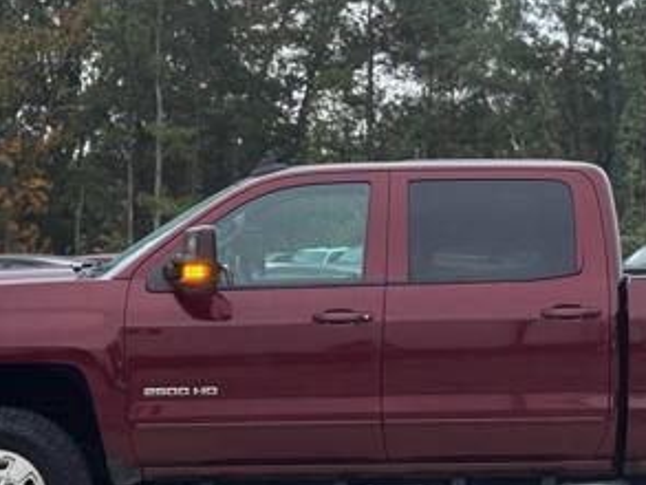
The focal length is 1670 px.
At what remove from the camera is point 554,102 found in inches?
2619

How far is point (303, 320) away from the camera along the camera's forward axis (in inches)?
298

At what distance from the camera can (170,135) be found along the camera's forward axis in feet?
210

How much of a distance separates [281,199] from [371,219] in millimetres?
435

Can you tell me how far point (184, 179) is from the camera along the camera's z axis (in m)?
69.4

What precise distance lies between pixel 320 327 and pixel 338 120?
63450 mm

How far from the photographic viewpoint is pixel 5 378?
26.2 ft

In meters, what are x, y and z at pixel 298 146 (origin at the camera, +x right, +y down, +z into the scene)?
(-1.02, -4.06, 71.08)

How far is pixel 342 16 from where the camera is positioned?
71068 mm

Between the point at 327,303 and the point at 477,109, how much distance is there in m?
61.6

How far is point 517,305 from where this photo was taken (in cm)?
753

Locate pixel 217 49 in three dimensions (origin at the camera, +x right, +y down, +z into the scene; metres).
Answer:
(-4.25, -7.78, 67.93)

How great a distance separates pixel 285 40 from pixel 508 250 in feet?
210

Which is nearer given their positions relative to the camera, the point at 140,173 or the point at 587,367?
the point at 587,367

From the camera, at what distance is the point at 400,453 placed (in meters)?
7.60

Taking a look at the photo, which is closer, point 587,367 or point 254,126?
point 587,367

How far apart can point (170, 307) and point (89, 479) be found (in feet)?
2.93

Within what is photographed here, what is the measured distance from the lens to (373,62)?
71.2 metres

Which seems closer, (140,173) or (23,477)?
(23,477)

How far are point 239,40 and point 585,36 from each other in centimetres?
1433

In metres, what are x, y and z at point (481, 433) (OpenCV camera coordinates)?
(0.72, 0.87, 7.53)
